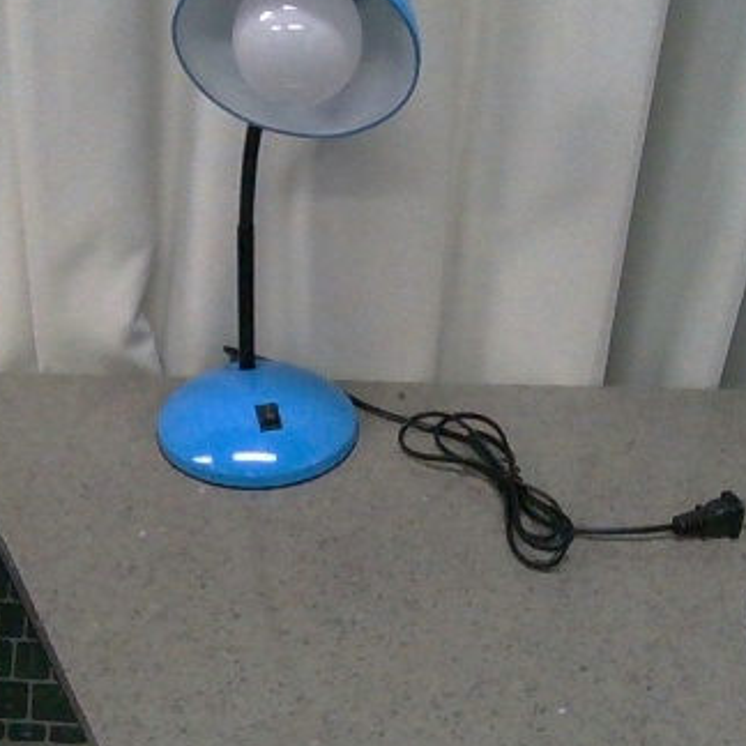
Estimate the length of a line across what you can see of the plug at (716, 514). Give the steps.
Physical span ≈ 3.8 cm
Edge pixels: (680, 514), (744, 514)
Apparent span = 744 − 680 = 64 px
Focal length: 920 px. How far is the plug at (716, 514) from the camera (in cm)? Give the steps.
Depth = focal length × physical span / apparent span = 920 × 3.8 / 64 = 54.6 cm
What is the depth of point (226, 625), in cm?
48.6
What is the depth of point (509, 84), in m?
0.603
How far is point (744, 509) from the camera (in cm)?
53.1
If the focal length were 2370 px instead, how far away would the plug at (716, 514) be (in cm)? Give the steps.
Depth = focal length × physical span / apparent span = 2370 × 3.8 / 64 = 140.7 cm
